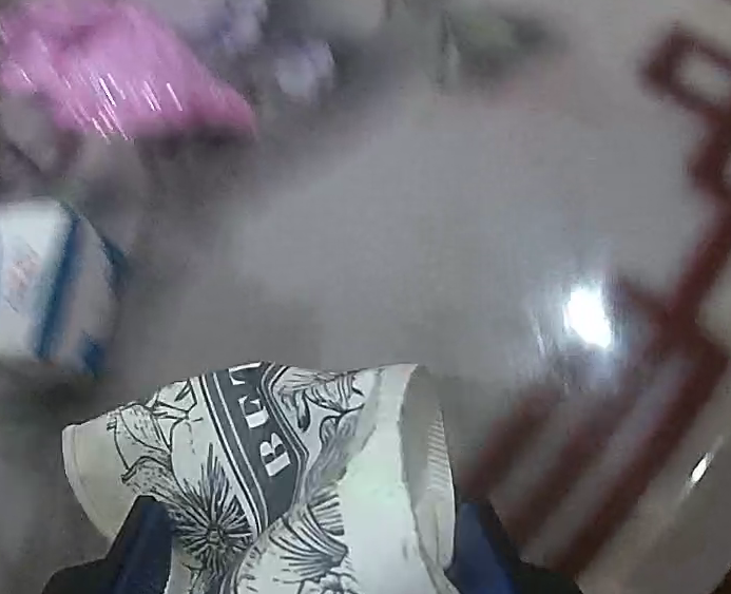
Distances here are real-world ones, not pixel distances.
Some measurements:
The straight-line distance between the spot at pixel (431, 231) and the spot at pixel (39, 294) is 122 mm.
From the lens, the spot at pixel (557, 294) is about 182 mm away.
The distance between the lens and the spot at pixel (287, 337) is 196 mm.
Between the spot at pixel (39, 294) and the spot at pixel (304, 570), the nearer to the camera turns out to be the spot at pixel (304, 570).
Of the spot at pixel (431, 231) and the spot at pixel (470, 430), the one with the larger depth is the spot at pixel (431, 231).
In camera coordinates, the spot at pixel (576, 87) has a depth of 211 mm.
The 3D distance between the spot at pixel (557, 294) and the spot at pixel (287, 337) comes to 81 mm.
